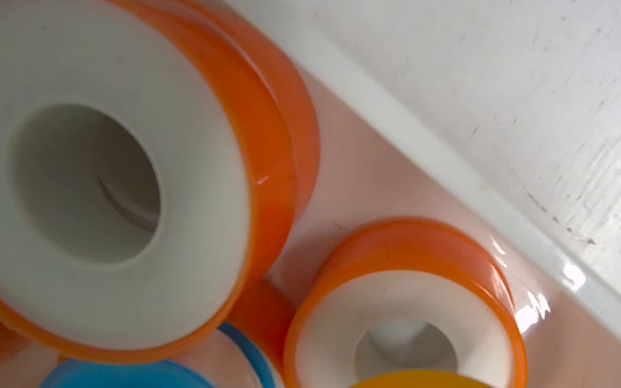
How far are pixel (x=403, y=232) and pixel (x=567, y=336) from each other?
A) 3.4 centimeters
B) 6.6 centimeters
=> B
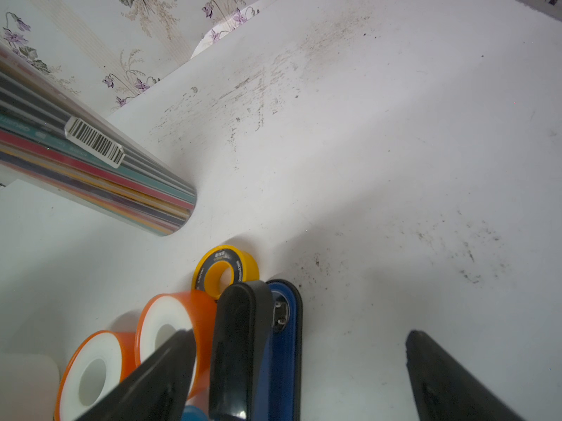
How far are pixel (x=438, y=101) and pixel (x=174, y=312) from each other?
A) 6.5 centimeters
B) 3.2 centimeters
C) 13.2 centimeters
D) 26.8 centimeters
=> D
